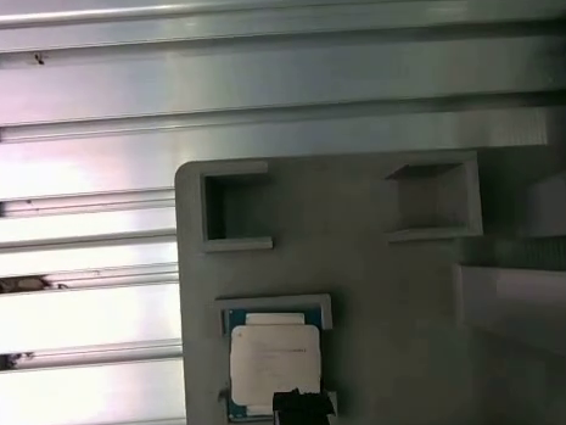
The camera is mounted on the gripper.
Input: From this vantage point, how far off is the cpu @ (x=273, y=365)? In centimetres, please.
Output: 22.8 centimetres
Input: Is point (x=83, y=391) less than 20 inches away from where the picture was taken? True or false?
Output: true
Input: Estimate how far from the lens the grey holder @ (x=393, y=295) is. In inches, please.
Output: 9.8 inches
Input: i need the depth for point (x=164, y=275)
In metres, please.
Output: 0.250 metres
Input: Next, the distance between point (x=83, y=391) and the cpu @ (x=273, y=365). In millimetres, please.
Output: 102 millimetres
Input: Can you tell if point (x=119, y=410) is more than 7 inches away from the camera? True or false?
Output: true
